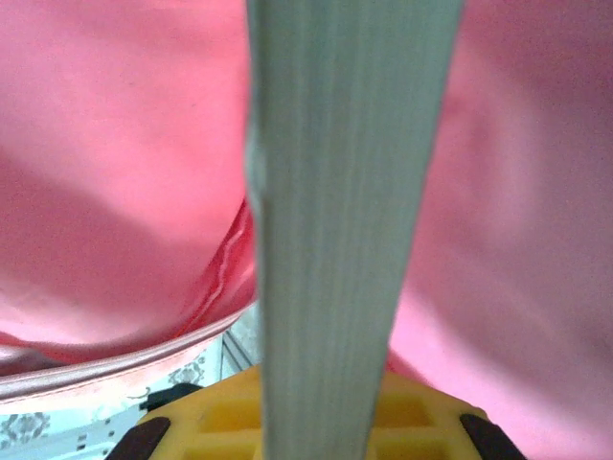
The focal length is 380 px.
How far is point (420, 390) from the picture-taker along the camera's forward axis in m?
0.072

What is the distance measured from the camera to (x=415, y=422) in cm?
6.6

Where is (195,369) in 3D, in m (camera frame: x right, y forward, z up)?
(-0.225, 0.762, -0.275)

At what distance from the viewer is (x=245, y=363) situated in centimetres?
62.4

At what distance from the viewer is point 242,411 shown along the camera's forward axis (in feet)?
0.232

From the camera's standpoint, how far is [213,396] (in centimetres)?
7.0

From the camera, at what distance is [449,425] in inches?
2.40

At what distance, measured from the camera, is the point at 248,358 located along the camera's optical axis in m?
0.607

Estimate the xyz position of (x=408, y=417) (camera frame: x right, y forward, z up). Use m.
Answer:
(0.019, 0.068, -0.033)

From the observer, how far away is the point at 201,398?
2.75 inches

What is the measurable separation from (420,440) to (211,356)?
781mm

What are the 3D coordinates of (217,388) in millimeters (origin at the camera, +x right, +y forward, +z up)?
(-17, 73, -30)

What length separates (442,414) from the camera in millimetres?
64
